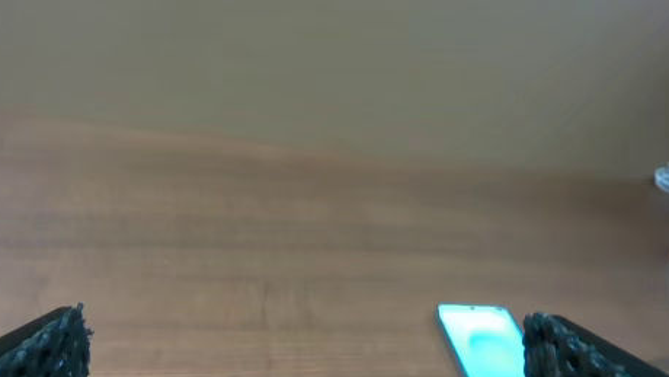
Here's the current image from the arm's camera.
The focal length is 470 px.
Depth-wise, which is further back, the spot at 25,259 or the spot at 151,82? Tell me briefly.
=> The spot at 151,82, I'd say.
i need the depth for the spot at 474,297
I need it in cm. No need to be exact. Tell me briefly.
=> Somewhere near 45 cm.
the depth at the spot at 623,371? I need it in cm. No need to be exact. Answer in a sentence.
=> The spot at 623,371 sits about 7 cm away.
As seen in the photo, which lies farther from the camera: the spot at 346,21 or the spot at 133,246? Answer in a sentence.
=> The spot at 346,21 is further.
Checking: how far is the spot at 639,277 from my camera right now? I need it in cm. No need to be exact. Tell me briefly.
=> 55 cm or so.
